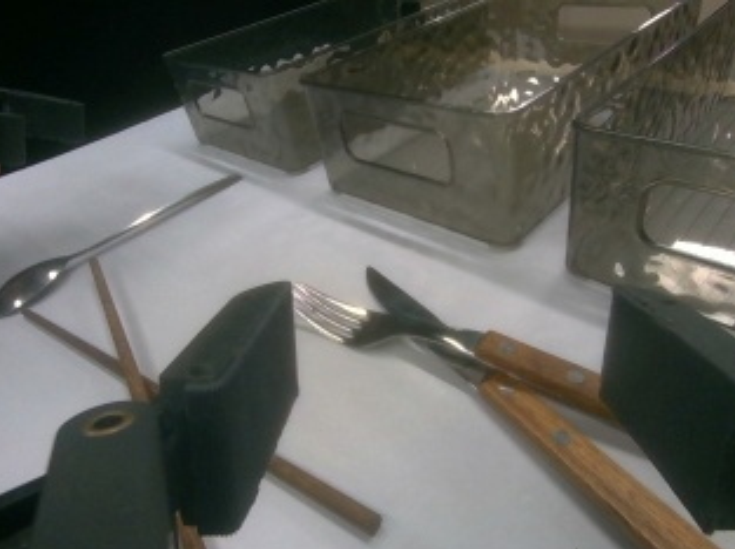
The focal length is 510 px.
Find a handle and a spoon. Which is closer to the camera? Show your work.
Handle: at (665, 533), depth ≈ 14.4 cm
Spoon: at (31, 285), depth ≈ 30.7 cm
Comparison: 14.4 < 30.7
Closer to the camera: handle
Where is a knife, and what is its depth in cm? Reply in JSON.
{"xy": [550, 374], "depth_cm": 18.7}
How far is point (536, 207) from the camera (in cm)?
27.7
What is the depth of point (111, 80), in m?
0.596
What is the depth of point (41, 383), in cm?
24.4
